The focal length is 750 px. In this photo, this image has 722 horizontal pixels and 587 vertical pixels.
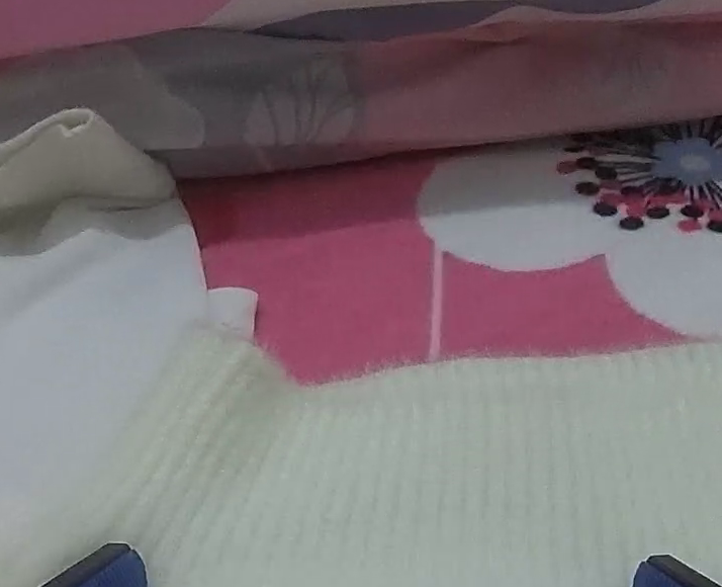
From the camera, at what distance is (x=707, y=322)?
23.4 cm

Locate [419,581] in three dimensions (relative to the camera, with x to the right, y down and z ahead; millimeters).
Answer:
(11, 54, 136)

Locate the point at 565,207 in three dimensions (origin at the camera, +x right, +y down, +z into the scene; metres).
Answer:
(0.081, -0.035, 0.296)

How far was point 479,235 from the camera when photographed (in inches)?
11.19

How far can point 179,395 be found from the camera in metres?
0.169

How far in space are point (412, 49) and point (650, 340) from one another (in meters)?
0.147

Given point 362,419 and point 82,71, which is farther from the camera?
point 82,71

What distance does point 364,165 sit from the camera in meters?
0.330

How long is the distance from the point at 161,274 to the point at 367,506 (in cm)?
13.6

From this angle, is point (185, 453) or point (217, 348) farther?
point (217, 348)

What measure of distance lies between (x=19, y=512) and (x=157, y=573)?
0.130ft

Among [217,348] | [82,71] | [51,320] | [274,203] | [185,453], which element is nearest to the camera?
[185,453]

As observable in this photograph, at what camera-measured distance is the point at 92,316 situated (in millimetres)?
233

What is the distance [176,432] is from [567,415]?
0.090m

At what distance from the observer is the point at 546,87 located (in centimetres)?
31.4

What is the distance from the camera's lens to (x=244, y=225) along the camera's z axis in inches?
11.80

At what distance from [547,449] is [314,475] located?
2.05 inches

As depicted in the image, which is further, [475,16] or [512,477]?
[475,16]

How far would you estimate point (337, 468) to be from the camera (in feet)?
0.526

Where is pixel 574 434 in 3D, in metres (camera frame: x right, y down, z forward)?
(0.049, 0.032, 0.167)

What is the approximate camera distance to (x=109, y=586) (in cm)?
11.5

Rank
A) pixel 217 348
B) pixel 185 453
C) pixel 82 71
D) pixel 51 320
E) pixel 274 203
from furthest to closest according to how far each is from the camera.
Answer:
pixel 274 203 → pixel 82 71 → pixel 51 320 → pixel 217 348 → pixel 185 453

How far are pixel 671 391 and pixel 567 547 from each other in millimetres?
57
